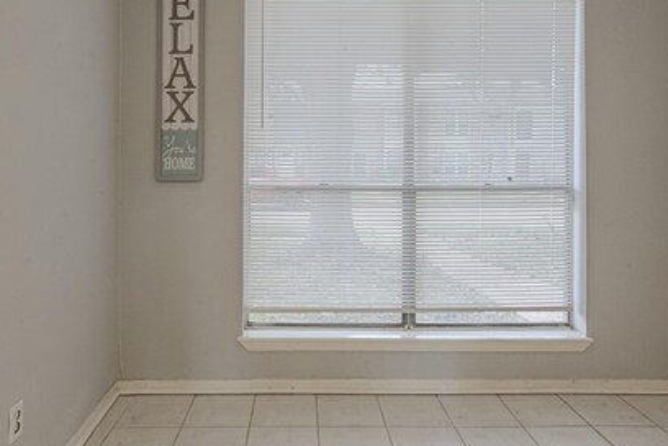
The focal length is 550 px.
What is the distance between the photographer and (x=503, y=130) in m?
2.88

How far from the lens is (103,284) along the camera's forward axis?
2690mm

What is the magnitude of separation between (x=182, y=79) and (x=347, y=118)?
2.88 feet

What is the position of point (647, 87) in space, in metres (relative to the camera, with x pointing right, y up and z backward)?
(1.66, 0.71, -2.81)

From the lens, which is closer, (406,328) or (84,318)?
(84,318)

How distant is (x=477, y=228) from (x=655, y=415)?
4.01 ft

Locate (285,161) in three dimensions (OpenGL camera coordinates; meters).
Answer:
(-0.25, 0.33, -2.90)

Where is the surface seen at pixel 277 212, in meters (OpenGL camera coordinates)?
(-0.30, 0.06, -2.92)

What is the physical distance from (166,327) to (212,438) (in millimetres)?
707

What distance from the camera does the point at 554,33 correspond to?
2.85m

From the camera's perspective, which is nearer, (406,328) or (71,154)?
(71,154)

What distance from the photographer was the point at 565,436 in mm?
2418

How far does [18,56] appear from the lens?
6.03 ft

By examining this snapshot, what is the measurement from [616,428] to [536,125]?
1.53 meters

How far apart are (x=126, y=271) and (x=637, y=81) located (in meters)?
2.86

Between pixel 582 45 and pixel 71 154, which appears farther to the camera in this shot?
pixel 582 45

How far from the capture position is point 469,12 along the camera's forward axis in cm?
285

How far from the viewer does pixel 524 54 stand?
9.37ft

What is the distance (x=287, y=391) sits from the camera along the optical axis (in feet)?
9.50

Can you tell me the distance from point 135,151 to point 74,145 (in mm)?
545

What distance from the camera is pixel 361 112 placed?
287 centimetres
